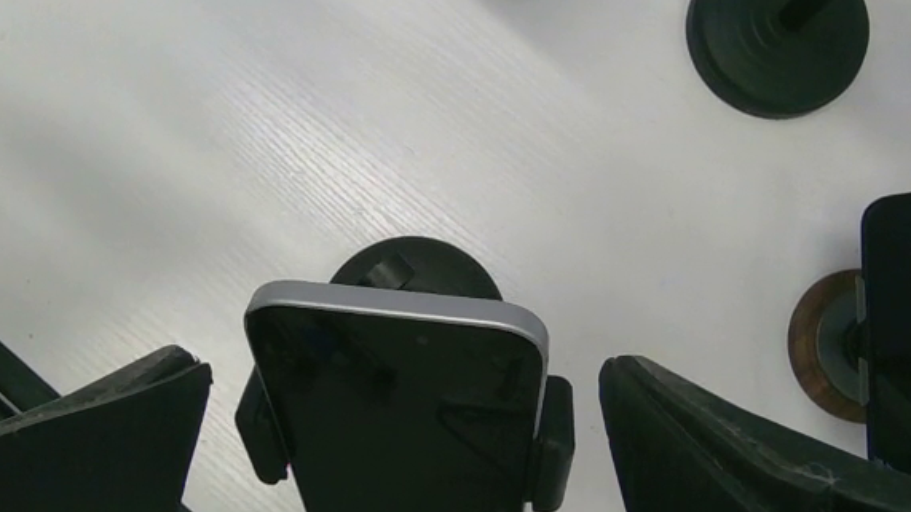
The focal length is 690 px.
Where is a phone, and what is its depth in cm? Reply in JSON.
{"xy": [401, 374], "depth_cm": 16.3}
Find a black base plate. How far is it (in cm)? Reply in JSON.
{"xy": [777, 70], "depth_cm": 41.8}
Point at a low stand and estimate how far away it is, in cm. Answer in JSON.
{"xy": [410, 263], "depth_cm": 40.5}
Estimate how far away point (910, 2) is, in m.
0.442
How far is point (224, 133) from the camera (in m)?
0.418
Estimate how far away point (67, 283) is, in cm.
40.7
